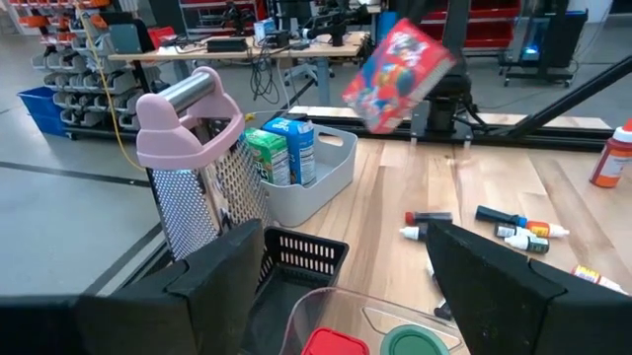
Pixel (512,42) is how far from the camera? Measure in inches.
151.7 in.
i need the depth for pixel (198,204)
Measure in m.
0.321 m.
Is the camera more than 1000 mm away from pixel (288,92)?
Yes.
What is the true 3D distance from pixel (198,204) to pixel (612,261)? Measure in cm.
49.7 cm.
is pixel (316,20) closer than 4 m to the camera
Yes.
